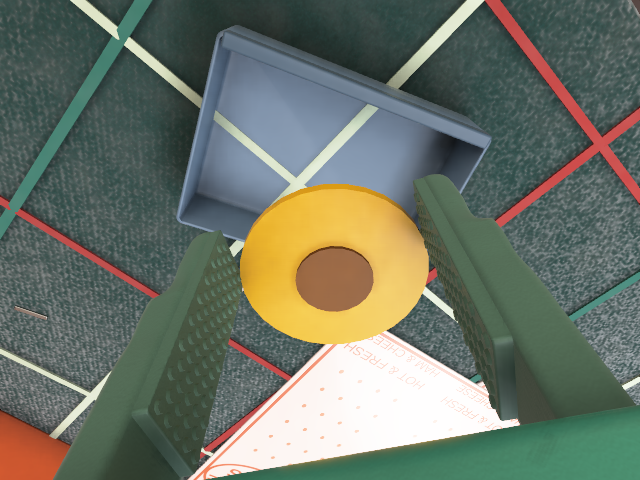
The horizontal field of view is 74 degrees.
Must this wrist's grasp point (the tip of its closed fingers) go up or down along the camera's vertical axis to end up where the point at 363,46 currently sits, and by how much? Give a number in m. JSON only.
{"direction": "up", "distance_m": 0.155}

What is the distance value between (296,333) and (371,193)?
6.1cm

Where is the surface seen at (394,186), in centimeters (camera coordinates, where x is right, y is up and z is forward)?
(7.3, 5.2, 41.2)

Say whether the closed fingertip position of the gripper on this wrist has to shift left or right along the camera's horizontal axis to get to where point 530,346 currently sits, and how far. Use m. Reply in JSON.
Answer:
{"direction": "right", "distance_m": 0.032}

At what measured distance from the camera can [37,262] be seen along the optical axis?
1.496 feet

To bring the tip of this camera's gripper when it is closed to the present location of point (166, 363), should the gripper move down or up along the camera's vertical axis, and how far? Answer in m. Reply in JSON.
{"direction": "down", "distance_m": 0.032}

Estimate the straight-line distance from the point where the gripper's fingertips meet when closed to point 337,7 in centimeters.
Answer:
26.2

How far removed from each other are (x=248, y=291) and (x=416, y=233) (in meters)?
0.06

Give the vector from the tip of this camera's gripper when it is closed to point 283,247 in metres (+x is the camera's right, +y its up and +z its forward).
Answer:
(-0.013, -0.008, -0.010)

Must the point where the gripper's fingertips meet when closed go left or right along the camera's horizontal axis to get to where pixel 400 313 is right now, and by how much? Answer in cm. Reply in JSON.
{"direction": "right", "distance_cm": 2.8}

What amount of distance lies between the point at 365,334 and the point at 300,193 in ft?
0.20

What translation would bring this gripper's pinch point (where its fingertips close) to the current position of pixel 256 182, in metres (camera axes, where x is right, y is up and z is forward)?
(-0.062, 0.050, 0.262)

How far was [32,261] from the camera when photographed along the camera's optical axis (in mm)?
455

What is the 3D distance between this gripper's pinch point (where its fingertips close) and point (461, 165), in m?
0.26

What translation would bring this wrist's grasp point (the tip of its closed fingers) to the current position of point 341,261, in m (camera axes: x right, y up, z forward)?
(0.006, -0.013, -0.009)

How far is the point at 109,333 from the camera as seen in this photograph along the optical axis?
0.51 metres

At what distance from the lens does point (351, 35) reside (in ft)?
1.14

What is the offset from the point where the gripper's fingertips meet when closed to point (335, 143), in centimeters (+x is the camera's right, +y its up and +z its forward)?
(1.3, 8.3, 24.2)

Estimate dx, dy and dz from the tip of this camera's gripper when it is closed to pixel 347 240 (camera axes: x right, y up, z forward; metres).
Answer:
(0.008, -0.006, -0.012)

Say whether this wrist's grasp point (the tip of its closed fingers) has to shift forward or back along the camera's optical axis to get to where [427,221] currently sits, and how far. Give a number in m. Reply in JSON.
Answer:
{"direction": "back", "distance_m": 0.033}
